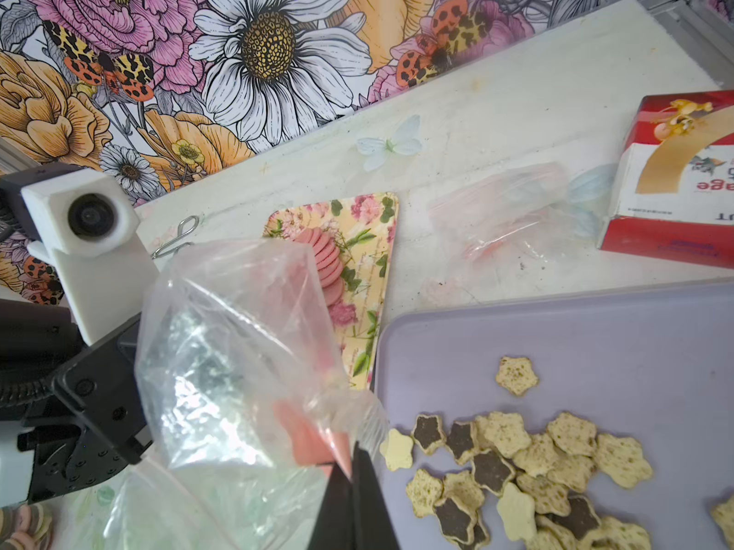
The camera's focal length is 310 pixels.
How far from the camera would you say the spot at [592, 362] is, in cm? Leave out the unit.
24.4
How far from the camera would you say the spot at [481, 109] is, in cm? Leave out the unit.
43.7
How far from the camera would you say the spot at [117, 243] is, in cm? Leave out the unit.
15.0
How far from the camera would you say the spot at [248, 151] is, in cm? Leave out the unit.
64.8
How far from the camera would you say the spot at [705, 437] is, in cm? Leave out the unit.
20.4
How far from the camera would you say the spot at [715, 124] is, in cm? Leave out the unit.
26.5
